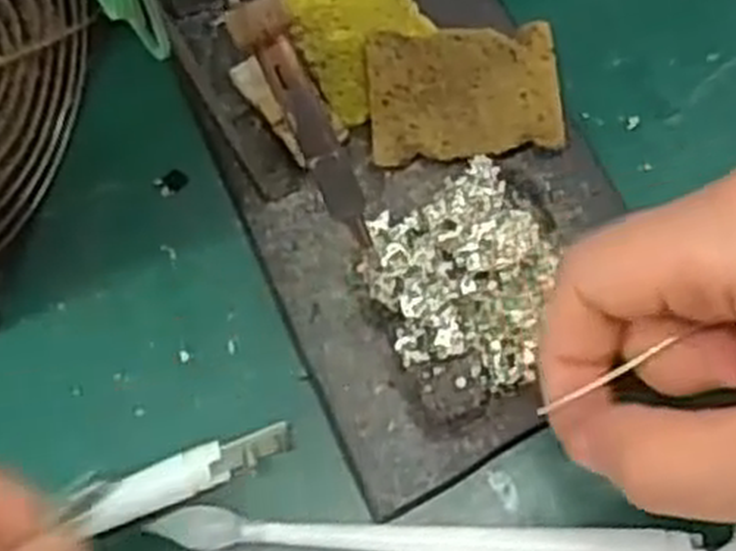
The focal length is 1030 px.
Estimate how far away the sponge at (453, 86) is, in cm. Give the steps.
Endpoints: (368, 104), (560, 81)
True span ≈ 5.7 cm
Apparent span = √((560 − 368)² + (104 − 81)²) = 193 px
Distance = focal length × true span ÷ apparent span = 1030 × 5.7 ÷ 193 = 30.4 cm
